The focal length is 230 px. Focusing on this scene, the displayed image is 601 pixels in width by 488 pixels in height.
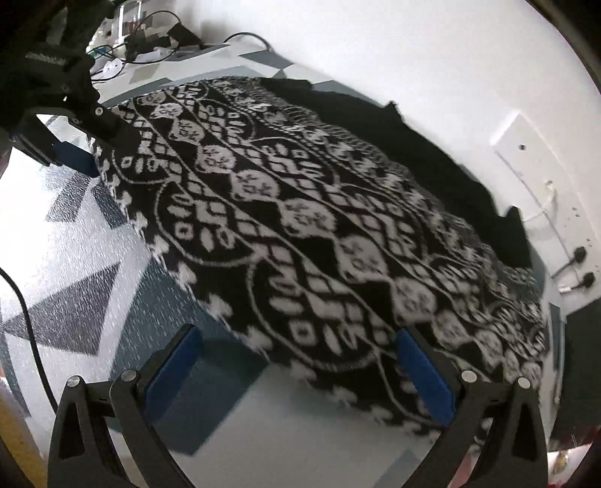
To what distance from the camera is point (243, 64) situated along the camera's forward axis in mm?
315

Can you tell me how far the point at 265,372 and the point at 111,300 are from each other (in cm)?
10.1

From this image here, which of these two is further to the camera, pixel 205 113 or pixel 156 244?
pixel 205 113

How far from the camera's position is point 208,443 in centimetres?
8.3

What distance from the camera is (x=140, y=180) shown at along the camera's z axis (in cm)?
10.8

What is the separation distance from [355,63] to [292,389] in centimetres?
48.7

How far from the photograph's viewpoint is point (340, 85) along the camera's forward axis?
34.2cm

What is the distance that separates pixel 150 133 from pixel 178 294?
12.4 cm

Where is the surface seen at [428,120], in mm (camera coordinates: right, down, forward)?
(228, -239, 304)

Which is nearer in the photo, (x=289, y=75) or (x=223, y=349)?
(x=223, y=349)

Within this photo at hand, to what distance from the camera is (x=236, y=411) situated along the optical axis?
0.096m

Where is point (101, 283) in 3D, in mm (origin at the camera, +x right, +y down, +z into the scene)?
(-123, 17, 105)

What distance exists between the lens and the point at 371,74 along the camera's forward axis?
0.308m

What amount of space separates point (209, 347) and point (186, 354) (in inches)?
0.83

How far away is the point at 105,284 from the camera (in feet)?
0.347

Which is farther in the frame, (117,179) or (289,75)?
(289,75)

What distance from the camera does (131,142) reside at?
0.119 meters
